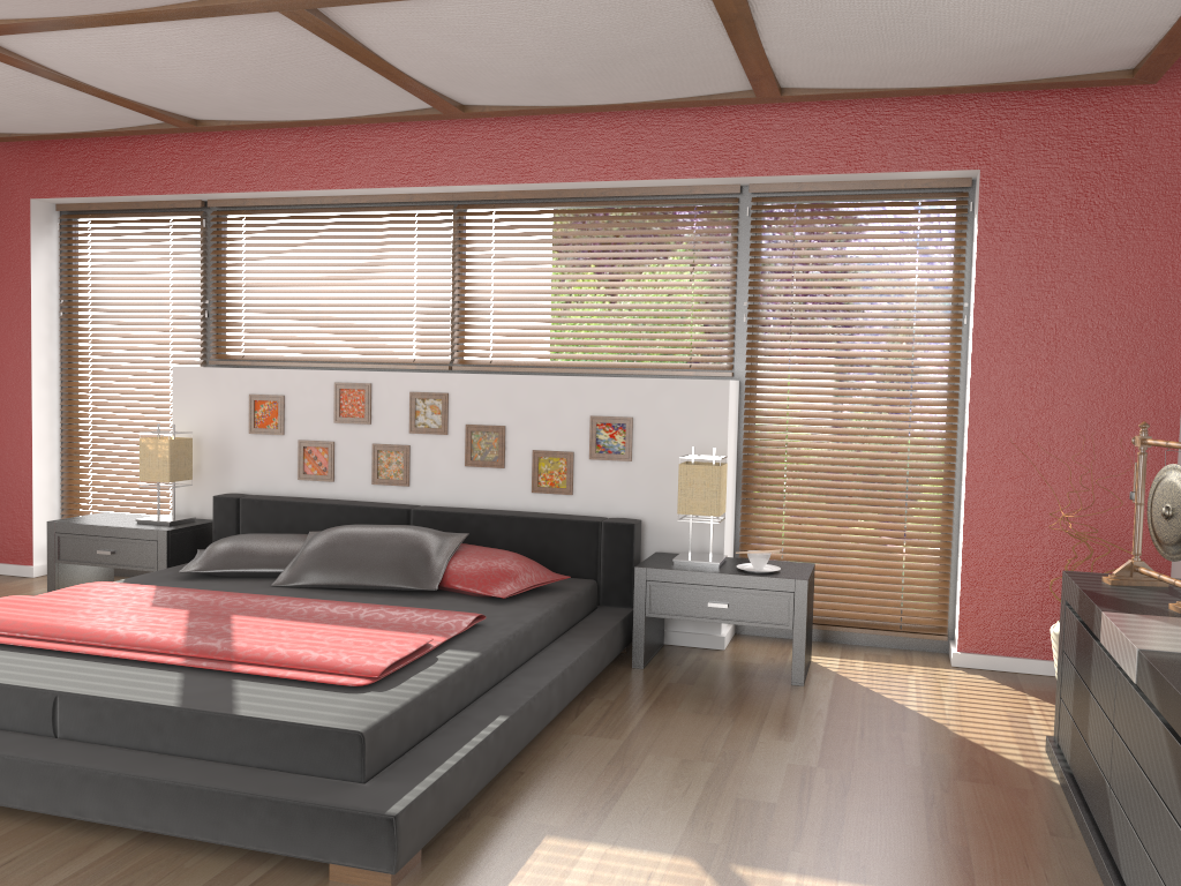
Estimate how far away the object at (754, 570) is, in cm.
420.0
